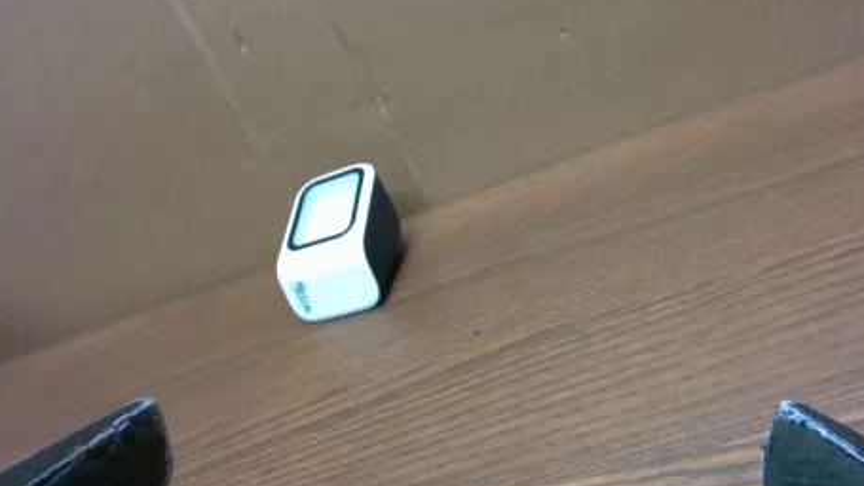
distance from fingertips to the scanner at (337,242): 43.7 cm
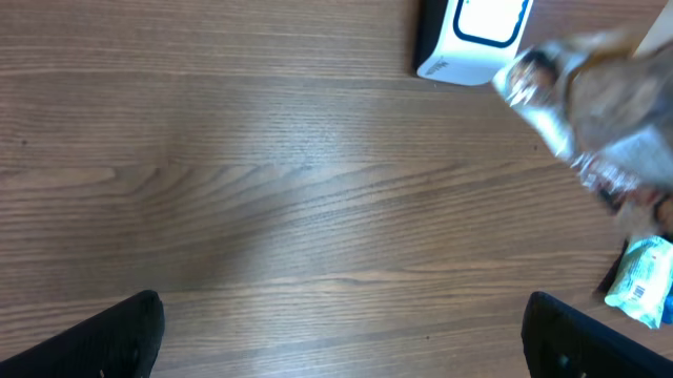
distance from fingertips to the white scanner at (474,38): 32.4 cm
